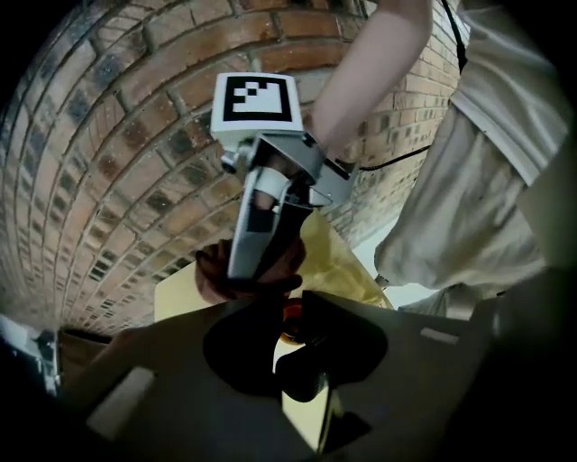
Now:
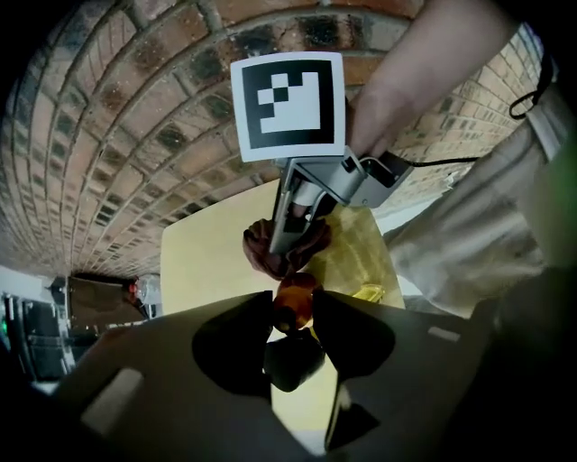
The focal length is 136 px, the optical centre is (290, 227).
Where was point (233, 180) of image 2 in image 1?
[215, 232]
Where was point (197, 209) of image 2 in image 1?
[187, 263]
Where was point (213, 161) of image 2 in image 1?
[196, 219]
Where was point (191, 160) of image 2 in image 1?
[177, 219]
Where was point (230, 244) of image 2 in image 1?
hidden
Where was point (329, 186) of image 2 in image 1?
moved
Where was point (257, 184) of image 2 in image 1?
hidden
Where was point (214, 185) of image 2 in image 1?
[199, 239]
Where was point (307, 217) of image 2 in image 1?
moved
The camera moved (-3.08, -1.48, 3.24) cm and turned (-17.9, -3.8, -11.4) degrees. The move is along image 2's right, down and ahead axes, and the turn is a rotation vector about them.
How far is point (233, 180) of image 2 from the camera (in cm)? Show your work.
Match in image 1: (215, 232)
Lens distortion: too large to triangulate
Estimated depth: about 29.5 cm
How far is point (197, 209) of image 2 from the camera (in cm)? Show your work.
Match in image 1: (187, 263)
Lens distortion: too large to triangulate
Estimated depth: about 35.2 cm
